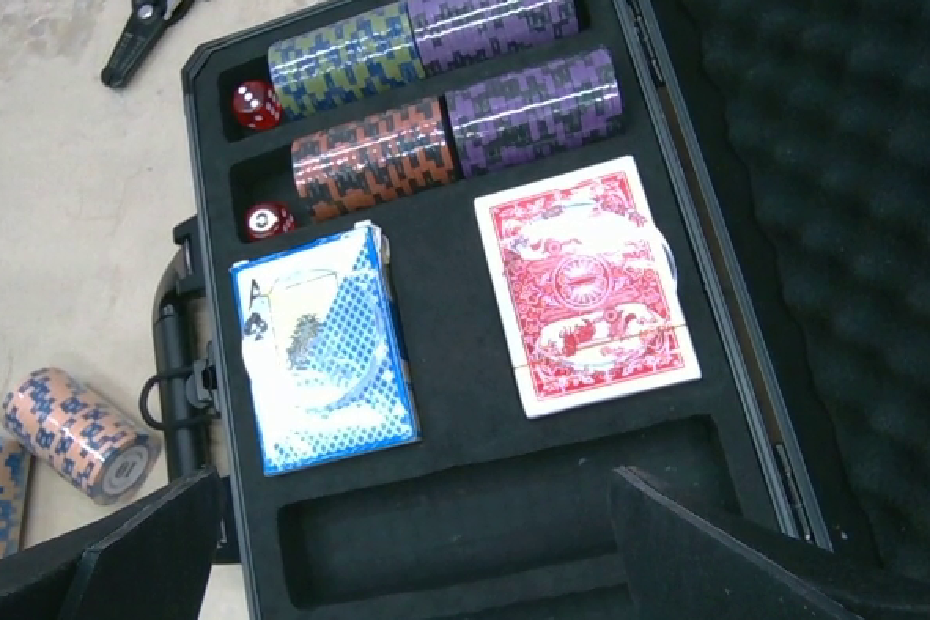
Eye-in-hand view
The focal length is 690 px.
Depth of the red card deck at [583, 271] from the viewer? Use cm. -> approximately 25.9 cm
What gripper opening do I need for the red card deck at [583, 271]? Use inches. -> approximately 2.6 in
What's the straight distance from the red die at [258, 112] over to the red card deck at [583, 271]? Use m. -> approximately 0.177 m
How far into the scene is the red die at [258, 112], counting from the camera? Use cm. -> approximately 33.0 cm
